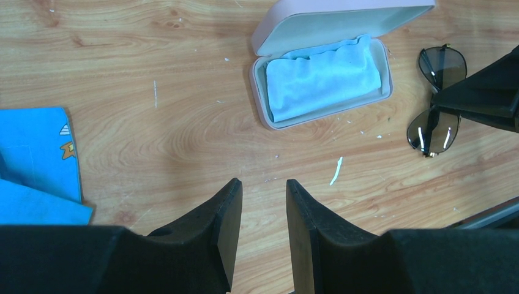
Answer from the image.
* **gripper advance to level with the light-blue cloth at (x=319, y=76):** 0.143m
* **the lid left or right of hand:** Right
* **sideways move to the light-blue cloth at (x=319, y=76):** Right by 0.053m
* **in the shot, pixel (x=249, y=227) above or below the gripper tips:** Below
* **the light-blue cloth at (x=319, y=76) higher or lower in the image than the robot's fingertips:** Higher
